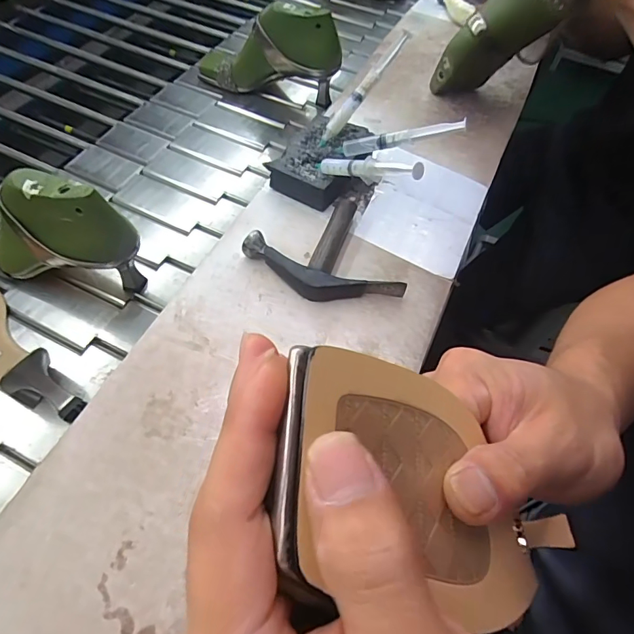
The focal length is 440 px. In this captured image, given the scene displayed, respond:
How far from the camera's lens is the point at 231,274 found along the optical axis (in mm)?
460

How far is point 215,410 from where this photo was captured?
0.382m

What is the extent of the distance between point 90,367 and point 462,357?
399mm

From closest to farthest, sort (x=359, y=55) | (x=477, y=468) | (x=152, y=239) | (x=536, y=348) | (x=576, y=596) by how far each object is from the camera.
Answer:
(x=477, y=468), (x=576, y=596), (x=152, y=239), (x=359, y=55), (x=536, y=348)

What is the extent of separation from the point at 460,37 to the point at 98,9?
0.737 metres

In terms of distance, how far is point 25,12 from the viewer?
845 millimetres

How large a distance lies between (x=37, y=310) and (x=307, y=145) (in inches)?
14.27

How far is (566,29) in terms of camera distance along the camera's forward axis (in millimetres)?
585

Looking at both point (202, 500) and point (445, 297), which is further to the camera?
point (445, 297)

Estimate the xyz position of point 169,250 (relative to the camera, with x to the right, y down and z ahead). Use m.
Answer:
(-0.184, -0.083, 0.544)

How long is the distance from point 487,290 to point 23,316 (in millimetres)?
725

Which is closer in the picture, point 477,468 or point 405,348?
point 477,468

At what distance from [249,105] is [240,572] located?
2.378ft

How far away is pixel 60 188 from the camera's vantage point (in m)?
0.405

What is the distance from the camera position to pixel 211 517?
108mm

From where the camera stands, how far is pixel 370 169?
1.432ft

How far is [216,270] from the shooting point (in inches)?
18.11

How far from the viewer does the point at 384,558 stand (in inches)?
3.88

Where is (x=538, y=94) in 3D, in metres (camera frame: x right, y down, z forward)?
(0.569, -0.573, 1.127)

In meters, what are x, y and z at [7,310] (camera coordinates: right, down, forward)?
(-0.340, -0.008, 0.480)

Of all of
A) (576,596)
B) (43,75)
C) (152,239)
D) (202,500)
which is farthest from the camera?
(43,75)

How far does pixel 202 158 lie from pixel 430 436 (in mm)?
593

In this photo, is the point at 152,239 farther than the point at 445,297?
Yes
